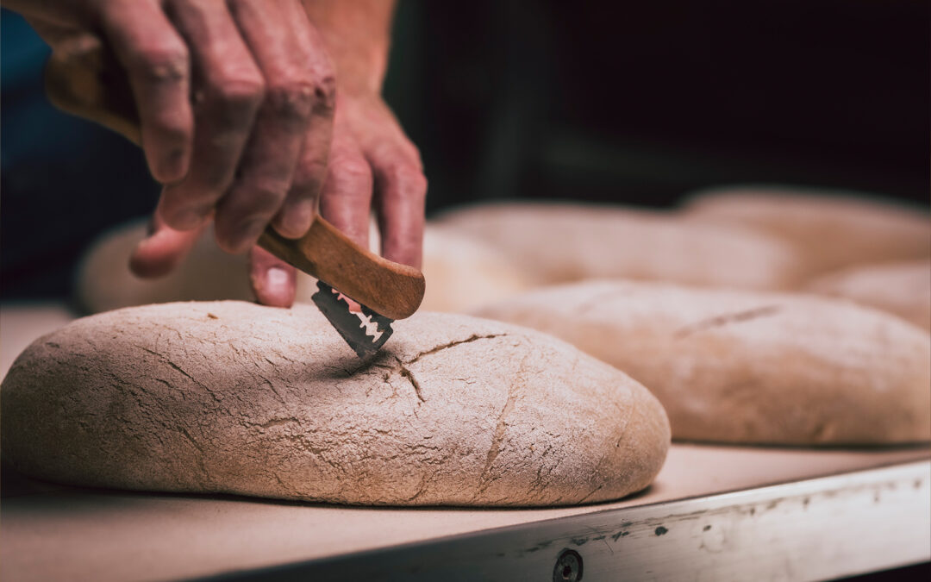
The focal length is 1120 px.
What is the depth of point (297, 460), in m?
0.426
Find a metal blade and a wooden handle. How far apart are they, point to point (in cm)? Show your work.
Metal blade: at (353, 322), depth: about 43.9 cm
Wooden handle: at (311, 252), depth: about 40.6 cm
Difference in the image plane: about 2.9 cm
Depth difference = 43.9 - 40.6 = 3.3 cm
Distance = sqrt(difference in the image plane^2 + depth difference^2) = sqrt(2.9^2 + 3.3^2) = 4.4 cm
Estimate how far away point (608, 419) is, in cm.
45.6
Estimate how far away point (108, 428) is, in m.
0.431
